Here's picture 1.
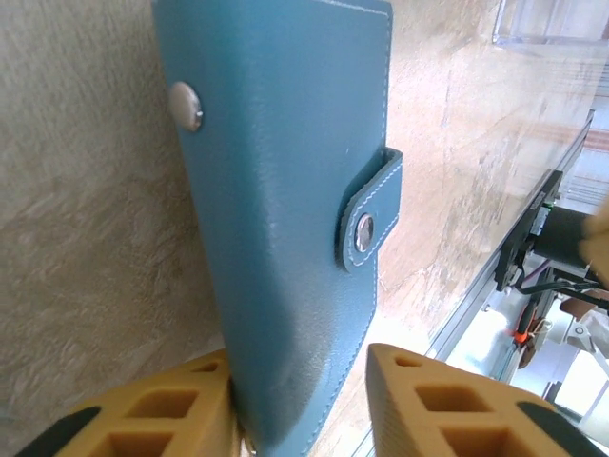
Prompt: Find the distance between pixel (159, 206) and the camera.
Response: 7.8cm

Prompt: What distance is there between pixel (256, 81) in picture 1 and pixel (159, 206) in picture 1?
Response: 4.0cm

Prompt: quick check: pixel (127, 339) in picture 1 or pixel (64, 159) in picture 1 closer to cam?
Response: pixel (64, 159) in picture 1

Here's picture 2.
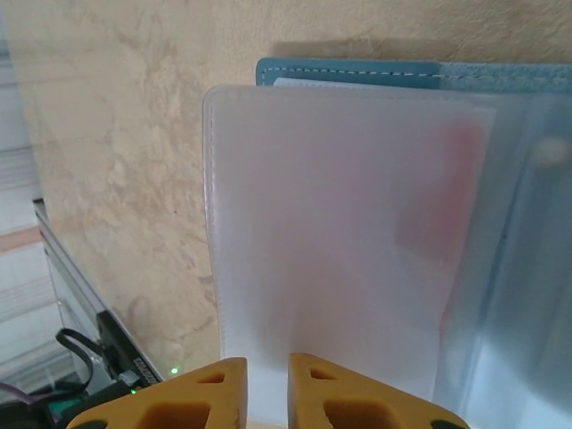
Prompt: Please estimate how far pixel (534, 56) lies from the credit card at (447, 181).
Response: 2.7cm

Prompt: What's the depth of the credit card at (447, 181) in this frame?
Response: 8.8cm

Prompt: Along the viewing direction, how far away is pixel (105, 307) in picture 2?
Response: 38.5cm

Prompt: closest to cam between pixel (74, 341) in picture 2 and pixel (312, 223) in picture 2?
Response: pixel (312, 223) in picture 2

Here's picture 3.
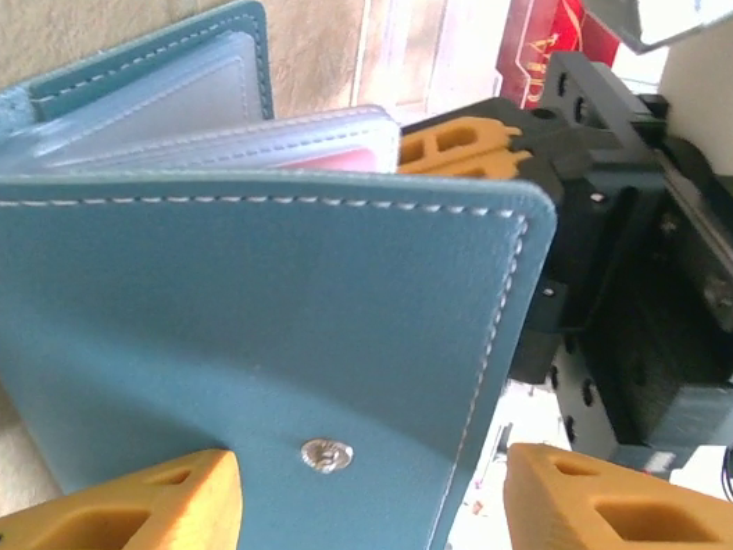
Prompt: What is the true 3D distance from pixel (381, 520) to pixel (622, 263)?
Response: 7.4cm

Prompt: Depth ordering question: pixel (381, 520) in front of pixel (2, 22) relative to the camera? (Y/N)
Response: N

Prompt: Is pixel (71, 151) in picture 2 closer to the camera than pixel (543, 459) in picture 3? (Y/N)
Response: N

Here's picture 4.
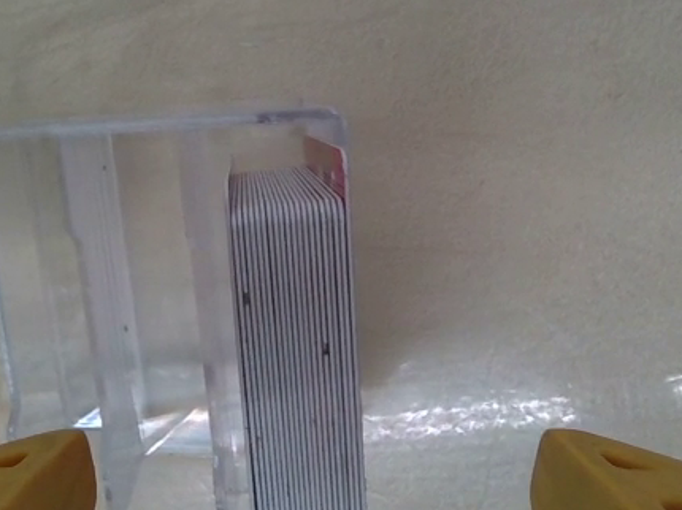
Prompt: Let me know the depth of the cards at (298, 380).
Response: 9.9cm

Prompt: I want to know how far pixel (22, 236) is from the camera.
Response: 19.9cm

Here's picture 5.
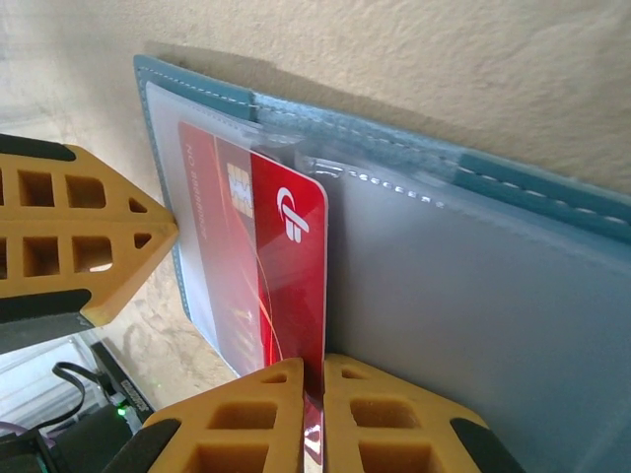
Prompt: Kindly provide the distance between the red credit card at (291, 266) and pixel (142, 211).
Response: 6.6cm

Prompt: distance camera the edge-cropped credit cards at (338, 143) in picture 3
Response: 8.6cm

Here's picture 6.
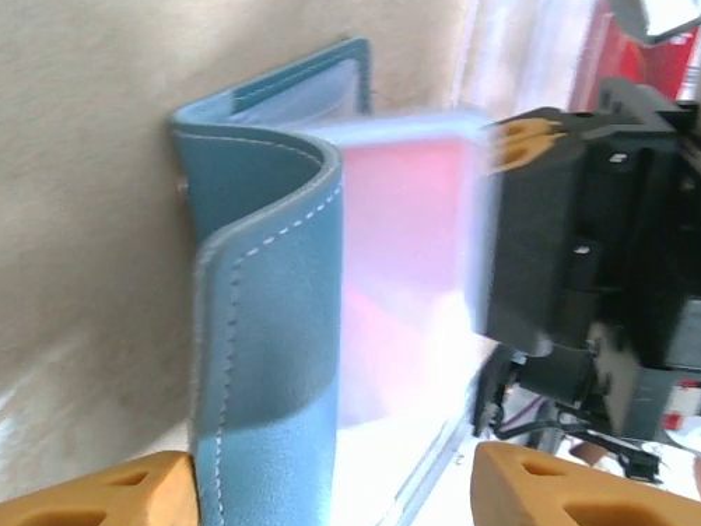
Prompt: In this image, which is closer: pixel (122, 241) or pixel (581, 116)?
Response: pixel (122, 241)

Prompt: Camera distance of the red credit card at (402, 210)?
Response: 11.5cm

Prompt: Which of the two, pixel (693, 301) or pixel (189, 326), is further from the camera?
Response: pixel (189, 326)

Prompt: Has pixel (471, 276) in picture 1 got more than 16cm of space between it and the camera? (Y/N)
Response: Y

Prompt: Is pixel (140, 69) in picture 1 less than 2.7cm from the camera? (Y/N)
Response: N

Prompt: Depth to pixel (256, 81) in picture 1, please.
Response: 4.9cm

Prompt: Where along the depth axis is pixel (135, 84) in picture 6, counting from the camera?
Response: 10.4cm

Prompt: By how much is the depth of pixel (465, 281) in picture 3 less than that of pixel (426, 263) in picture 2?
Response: 2.1cm

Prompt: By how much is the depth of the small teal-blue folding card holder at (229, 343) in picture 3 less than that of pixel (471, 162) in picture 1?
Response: 14.5cm

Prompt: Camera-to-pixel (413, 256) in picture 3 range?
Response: 6.9cm

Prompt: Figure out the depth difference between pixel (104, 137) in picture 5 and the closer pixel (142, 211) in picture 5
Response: 4.4cm

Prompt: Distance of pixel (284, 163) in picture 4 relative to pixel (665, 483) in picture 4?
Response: 12.5cm

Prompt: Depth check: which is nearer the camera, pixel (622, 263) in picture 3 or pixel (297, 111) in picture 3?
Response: pixel (622, 263) in picture 3

